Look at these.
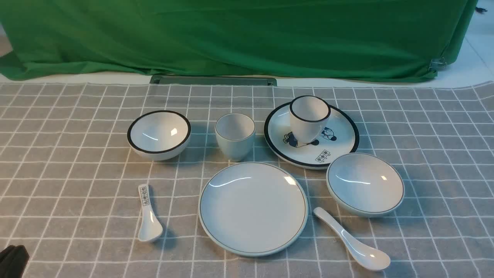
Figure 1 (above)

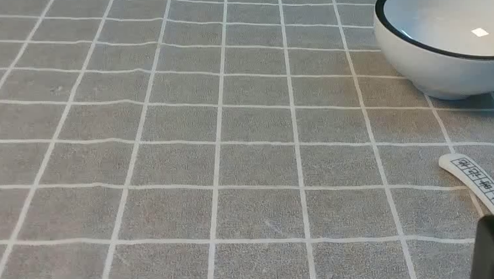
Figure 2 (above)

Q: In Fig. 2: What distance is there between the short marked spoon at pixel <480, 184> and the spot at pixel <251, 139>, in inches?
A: 5.2 inches
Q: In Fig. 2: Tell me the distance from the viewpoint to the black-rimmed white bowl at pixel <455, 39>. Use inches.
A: 16.4 inches
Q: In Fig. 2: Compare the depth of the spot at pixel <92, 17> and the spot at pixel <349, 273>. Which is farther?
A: the spot at pixel <92, 17>
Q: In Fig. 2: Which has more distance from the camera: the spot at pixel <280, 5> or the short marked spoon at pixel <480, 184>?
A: the spot at pixel <280, 5>
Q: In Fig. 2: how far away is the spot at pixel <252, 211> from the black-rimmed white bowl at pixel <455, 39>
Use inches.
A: 8.3 inches
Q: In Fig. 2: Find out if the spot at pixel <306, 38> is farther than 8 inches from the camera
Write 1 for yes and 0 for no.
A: 1
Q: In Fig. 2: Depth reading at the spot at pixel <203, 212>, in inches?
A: 12.2 inches
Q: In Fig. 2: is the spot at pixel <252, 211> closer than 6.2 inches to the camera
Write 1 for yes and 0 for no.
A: 0
